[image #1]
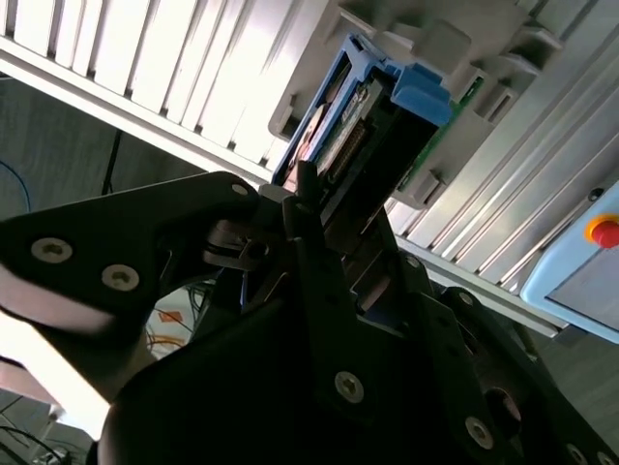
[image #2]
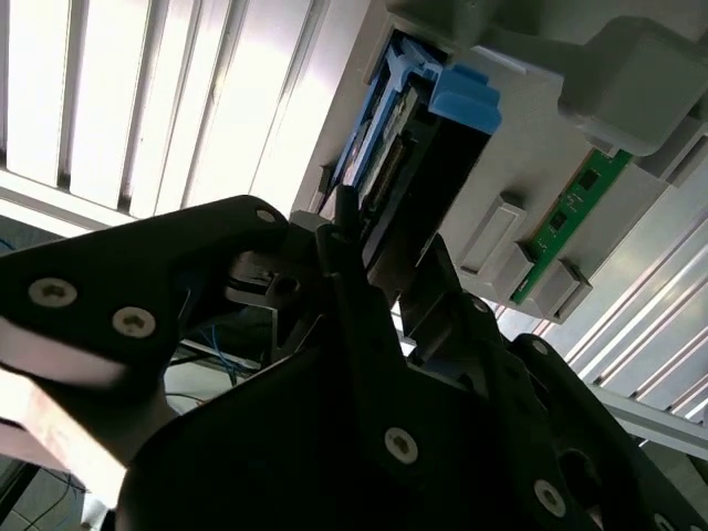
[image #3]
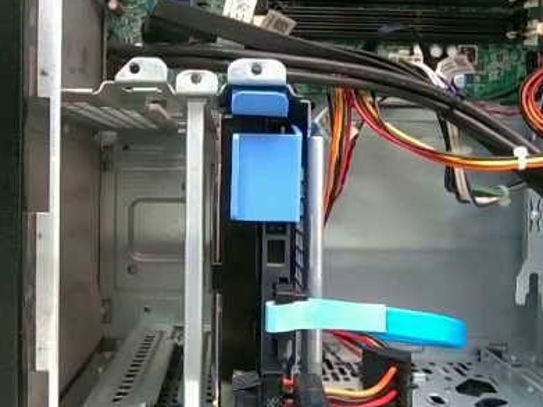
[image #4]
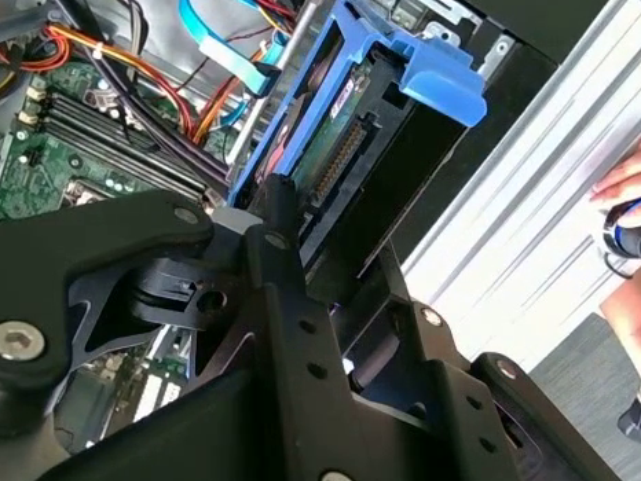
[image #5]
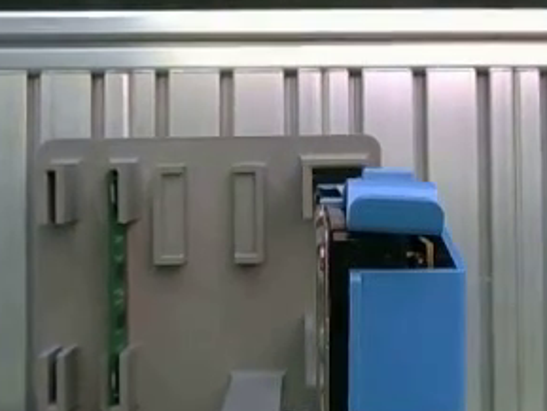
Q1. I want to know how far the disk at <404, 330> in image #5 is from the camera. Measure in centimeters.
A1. 12 cm

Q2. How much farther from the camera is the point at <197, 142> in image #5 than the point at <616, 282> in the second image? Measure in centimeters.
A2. 14 cm

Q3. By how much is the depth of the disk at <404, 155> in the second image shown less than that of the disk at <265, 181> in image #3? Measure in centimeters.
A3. 5 cm

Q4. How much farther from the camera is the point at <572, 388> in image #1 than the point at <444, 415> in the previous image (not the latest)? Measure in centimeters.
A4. 185 cm

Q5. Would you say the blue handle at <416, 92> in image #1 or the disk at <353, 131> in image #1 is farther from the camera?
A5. the disk

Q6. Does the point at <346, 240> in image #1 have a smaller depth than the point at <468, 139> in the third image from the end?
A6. yes

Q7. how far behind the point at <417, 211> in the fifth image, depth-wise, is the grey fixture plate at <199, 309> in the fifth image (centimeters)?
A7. 33 cm

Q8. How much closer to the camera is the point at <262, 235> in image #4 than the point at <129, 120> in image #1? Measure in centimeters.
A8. 30 cm

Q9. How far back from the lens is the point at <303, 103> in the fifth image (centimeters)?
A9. 46 cm

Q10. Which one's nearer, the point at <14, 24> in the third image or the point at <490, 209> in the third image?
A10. the point at <14, 24> in the third image

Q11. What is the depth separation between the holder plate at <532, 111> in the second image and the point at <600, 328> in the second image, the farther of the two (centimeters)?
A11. 9 cm

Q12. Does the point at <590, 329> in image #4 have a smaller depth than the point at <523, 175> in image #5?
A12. no

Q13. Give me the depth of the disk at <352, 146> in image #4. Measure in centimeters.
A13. 13 cm

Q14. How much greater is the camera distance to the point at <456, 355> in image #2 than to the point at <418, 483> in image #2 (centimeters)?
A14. 5 cm

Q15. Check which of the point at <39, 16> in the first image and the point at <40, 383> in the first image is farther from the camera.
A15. the point at <39, 16> in the first image

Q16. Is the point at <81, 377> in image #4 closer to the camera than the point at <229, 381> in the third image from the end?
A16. no

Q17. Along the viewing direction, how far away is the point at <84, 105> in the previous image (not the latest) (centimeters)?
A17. 39 cm

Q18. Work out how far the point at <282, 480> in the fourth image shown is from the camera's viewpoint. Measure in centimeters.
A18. 6 cm

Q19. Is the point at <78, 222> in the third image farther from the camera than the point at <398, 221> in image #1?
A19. no

